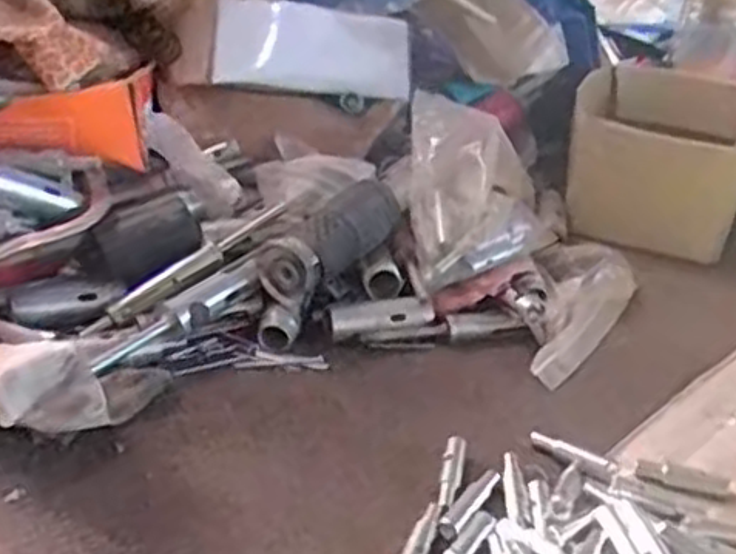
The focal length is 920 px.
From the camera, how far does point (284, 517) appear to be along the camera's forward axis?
46.2 centimetres

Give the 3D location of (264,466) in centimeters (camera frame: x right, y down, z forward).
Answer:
(-5.5, 10.1, 49.1)

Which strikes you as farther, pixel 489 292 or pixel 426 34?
pixel 426 34

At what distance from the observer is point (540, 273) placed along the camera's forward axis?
640 mm

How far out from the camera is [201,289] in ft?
1.850

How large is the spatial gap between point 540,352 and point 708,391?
109 mm

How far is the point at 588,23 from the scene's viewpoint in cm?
79.1

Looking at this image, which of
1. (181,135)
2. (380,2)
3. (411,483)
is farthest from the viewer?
(380,2)

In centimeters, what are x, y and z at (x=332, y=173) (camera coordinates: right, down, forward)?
(-2.5, -7.3, 66.0)

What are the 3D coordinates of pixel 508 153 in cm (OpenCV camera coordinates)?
(10.4, -9.1, 68.0)

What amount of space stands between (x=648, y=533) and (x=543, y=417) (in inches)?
4.56

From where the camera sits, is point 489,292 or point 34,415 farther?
point 489,292

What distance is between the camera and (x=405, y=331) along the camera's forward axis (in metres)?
0.599

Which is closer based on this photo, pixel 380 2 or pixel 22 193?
pixel 22 193

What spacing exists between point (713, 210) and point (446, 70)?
0.253 meters

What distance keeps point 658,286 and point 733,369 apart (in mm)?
109

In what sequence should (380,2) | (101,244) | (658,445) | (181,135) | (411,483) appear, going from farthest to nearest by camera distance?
(380,2), (181,135), (101,244), (658,445), (411,483)

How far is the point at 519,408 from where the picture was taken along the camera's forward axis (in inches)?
21.80

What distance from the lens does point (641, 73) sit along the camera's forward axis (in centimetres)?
81.3

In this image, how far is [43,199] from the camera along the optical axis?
22.87 inches

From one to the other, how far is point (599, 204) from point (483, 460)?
0.304 metres

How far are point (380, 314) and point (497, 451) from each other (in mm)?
130

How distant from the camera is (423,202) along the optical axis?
0.637 meters
